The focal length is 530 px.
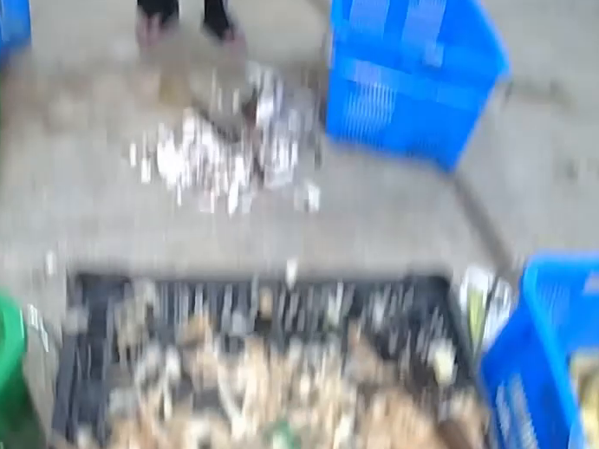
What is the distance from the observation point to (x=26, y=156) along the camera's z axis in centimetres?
123.7

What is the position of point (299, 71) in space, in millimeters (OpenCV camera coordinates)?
(15, -476, 1630)

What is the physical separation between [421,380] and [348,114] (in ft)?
2.834

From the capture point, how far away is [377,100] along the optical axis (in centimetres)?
133.9

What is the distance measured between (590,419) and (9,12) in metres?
1.929

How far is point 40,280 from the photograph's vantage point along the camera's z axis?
98.0 cm

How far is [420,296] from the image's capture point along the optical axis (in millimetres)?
782

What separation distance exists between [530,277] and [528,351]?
0.106 metres

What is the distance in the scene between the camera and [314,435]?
0.596 m

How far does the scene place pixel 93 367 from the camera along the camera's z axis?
0.595 metres

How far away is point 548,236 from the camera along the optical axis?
133.5 cm

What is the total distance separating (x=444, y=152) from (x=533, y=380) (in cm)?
80.7

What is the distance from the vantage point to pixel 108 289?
0.682 meters

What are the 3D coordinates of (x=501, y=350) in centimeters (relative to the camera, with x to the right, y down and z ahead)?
(33.5, 19.1, 80.1)

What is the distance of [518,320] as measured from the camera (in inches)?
29.63

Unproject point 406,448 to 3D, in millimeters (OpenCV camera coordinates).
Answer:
(139, 262, 593)
